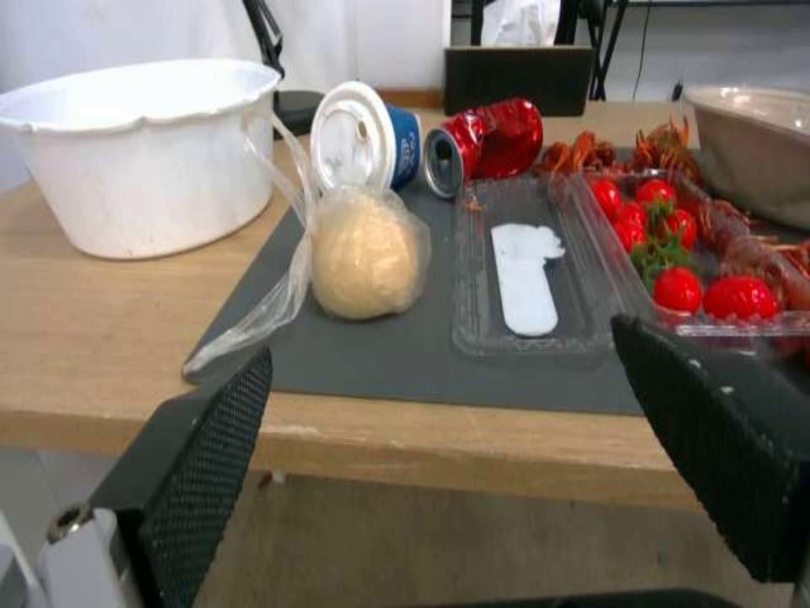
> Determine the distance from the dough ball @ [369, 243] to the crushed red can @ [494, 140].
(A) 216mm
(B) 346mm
A
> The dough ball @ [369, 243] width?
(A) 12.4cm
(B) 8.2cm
B
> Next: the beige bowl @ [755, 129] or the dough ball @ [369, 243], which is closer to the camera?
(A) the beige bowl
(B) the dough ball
B
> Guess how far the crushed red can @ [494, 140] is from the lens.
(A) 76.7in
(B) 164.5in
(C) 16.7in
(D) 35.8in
C
